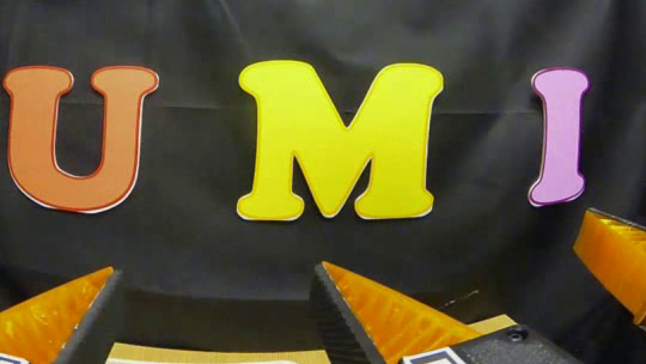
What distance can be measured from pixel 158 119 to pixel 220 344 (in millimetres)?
475

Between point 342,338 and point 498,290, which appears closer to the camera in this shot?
point 342,338

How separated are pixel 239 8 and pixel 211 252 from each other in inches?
16.88

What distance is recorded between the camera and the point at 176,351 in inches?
24.50

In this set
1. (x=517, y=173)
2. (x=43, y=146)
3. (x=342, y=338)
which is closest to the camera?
(x=342, y=338)

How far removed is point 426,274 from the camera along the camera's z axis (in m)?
0.66

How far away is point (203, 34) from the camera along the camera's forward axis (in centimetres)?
50.1

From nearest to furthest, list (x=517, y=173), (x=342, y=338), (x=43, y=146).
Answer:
(x=342, y=338), (x=43, y=146), (x=517, y=173)

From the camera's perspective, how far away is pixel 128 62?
1.630 feet

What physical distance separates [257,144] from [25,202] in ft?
1.37

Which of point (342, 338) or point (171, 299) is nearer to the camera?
point (342, 338)

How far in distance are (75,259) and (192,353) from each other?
0.29 m

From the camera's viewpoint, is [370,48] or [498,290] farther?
[498,290]

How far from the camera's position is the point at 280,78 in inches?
20.62

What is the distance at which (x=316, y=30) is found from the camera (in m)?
0.52

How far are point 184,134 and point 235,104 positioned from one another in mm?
91

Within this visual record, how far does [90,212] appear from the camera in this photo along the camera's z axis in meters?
0.53

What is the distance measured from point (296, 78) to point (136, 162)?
0.924ft

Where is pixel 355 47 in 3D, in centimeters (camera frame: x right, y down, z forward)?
(5.6, -22.0, 53.1)

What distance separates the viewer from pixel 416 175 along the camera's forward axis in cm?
59.2

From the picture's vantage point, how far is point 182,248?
56.6 centimetres

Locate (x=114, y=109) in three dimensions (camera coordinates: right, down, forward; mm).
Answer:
(-315, -119, 504)

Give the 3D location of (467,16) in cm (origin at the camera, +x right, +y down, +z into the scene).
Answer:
(25.7, -28.6, 54.3)
